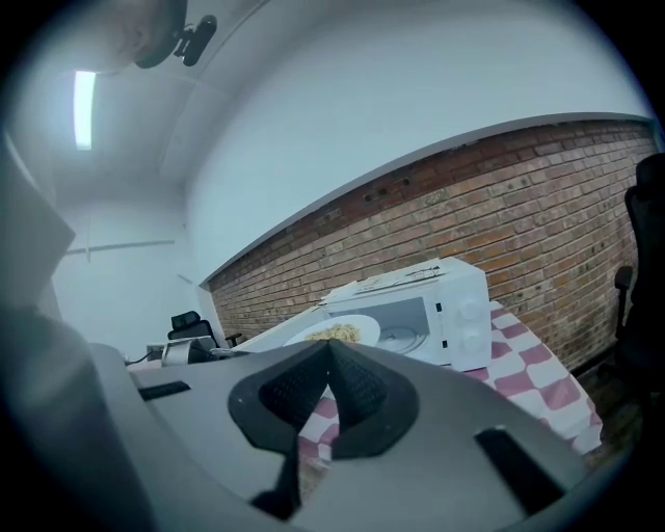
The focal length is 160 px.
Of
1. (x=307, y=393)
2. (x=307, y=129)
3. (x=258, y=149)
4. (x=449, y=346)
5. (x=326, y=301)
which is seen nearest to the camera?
(x=307, y=393)

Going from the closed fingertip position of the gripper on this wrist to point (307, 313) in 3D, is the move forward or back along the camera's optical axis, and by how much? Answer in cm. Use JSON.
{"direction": "forward", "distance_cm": 31.8}

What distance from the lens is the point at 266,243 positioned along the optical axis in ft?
3.682

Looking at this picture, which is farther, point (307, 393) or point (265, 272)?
point (265, 272)

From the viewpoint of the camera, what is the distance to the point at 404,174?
24.84 inches

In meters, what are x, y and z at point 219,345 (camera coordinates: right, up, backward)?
(-1.610, -1.161, -1.788)

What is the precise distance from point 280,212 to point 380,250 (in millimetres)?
581

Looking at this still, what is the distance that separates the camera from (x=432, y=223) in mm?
611

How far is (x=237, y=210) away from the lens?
104.7cm

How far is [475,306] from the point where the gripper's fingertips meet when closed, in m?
0.336

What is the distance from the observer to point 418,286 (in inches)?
13.38

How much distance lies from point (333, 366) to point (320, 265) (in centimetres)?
82.4

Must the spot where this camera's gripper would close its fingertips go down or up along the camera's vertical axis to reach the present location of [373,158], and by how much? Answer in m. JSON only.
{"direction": "up", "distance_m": 0.482}

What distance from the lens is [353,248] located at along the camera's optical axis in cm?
80.1

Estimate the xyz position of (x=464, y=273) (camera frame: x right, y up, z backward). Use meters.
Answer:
(0.274, -0.022, -0.273)

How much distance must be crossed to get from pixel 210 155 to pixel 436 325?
2.298 metres

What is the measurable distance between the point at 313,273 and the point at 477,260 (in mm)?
850

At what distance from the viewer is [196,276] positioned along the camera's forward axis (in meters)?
1.737

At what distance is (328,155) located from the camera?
0.651m

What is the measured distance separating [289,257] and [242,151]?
36.25 inches

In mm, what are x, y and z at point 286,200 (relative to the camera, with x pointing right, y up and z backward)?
(-258, 344, -801)

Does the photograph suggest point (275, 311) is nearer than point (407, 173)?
No

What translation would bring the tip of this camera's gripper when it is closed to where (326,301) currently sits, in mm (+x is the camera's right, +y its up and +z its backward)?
(-15, -68, -380)

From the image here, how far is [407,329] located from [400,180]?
638 mm

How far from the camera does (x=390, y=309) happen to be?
61.7 cm

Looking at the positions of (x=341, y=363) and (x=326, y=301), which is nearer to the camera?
(x=341, y=363)

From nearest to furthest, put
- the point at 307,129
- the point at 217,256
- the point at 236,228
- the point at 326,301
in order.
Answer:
1. the point at 326,301
2. the point at 307,129
3. the point at 236,228
4. the point at 217,256
